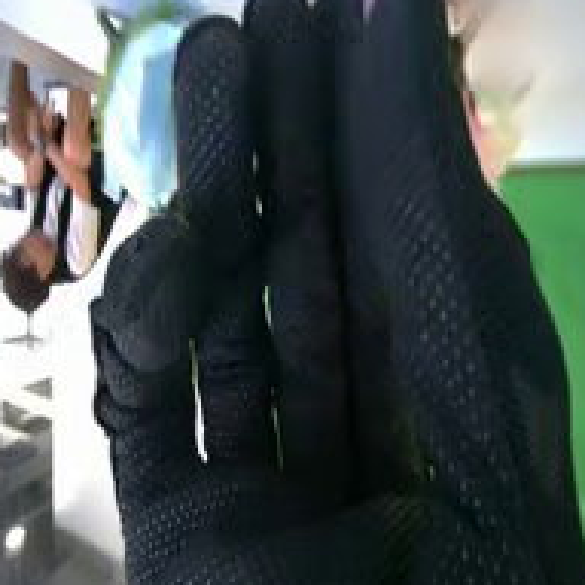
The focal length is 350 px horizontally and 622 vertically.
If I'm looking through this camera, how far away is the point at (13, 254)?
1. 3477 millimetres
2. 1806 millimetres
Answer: 2
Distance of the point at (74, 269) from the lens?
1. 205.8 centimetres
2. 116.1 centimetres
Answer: 1
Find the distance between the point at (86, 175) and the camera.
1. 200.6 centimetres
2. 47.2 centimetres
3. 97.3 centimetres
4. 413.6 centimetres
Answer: 1
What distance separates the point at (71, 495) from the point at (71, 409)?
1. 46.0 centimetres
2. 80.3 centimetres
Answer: 1
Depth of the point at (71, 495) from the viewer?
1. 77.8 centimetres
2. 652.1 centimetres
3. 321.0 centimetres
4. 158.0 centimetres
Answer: 3
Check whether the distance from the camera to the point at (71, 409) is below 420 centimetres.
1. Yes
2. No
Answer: 1
